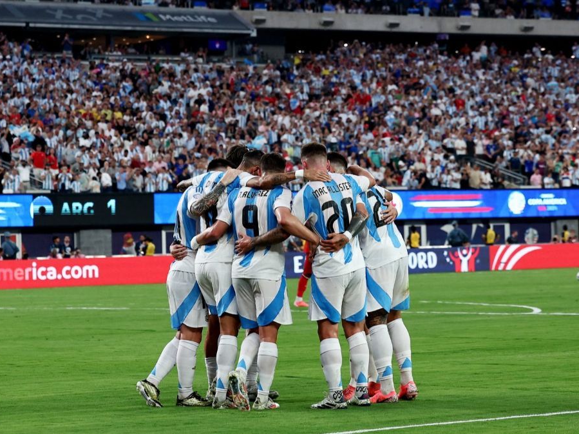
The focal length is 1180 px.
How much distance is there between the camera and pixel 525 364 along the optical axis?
14416 mm

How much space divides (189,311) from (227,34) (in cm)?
4439

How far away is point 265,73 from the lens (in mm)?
53340

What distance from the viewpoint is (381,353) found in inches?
452

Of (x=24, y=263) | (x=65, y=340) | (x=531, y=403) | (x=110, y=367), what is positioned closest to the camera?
(x=531, y=403)

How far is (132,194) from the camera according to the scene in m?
41.8

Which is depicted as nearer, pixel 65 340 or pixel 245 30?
pixel 65 340

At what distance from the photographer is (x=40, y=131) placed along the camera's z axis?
4178cm

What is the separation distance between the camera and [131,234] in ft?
143

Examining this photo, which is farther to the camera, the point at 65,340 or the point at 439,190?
the point at 439,190

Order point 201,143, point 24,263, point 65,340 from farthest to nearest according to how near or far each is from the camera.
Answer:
1. point 201,143
2. point 24,263
3. point 65,340

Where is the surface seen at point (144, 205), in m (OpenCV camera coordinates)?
(-5.15, -0.40, 42.04)

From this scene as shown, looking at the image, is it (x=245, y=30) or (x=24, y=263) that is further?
(x=245, y=30)

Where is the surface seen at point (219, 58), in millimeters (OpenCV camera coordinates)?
(-3226, -7332, 54926)

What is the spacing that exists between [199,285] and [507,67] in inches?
2019

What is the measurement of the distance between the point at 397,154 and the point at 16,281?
1791cm

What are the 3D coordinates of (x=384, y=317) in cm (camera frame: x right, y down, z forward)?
(94, 99, 1166)

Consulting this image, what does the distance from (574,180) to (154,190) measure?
1859cm

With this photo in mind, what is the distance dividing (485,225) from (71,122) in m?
17.6

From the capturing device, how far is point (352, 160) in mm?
46540

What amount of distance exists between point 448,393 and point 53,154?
103 ft

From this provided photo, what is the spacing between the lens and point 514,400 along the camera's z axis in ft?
37.0

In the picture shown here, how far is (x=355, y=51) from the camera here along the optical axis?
2306 inches
